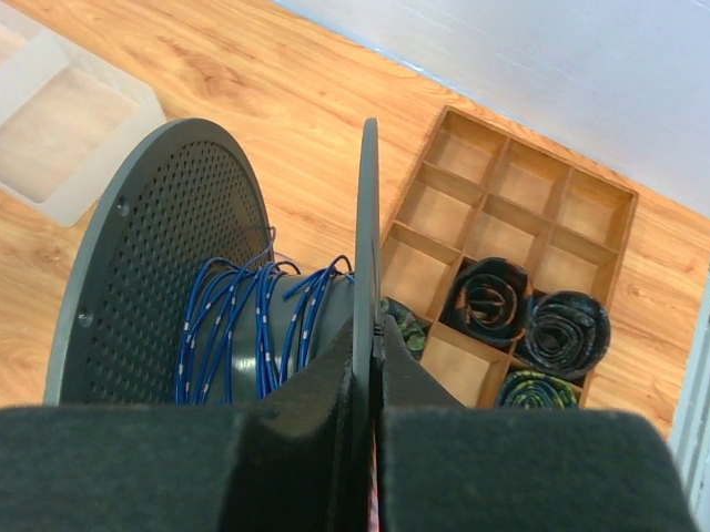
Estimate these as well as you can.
Q1. the surface at column 346, row 136 or the surface at column 460, row 369 nearer to camera
A1. the surface at column 460, row 369

Q2. the surface at column 660, row 68 or the surface at column 495, row 79 nearer to camera
A2. the surface at column 660, row 68

Q3. the surface at column 516, row 253 further than 0.2 m from cam
A3. yes

Q4. Camera-to-surface at column 590, row 204 range? A rough figure will do.
A4. roughly 0.59 m

Q5. In this picture, how far from the camera is the surface at column 443, row 204? A rough figure will do.
A5. roughly 0.58 m

Q6. What is the direct line distance between the surface at column 660, row 68 and the surface at column 346, row 136? A rough figure will do.
A6. roughly 0.36 m

Q7. Could you work out the distance between the surface at column 516, row 253 and the surface at column 460, row 369? A rough figure will do.
A7. roughly 0.16 m

